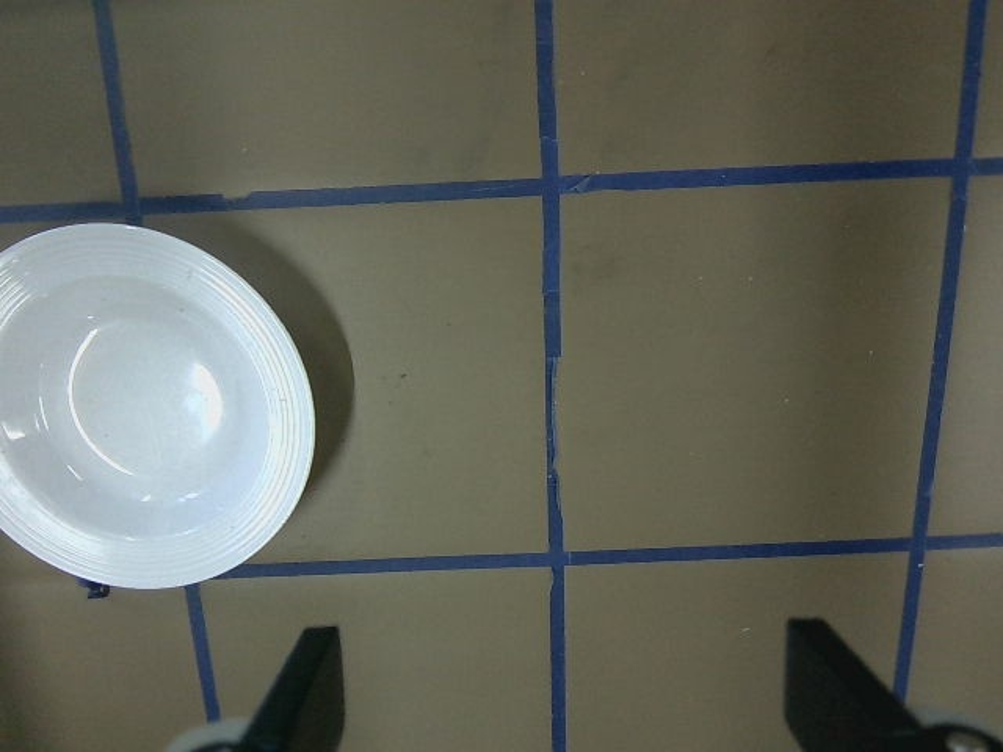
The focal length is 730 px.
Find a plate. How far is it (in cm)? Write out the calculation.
Location: (149, 404)
Endpoints: (157, 232), (157, 588)
Apparent span = 588 − 232 = 356 px
Actual span ≈ 21.7 cm
Depth = focal length × actual span ÷ apparent span = 730 × 21.7 ÷ 356 = 44.5 cm
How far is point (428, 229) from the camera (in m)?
0.429
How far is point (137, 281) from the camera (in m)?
0.409
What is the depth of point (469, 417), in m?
0.458
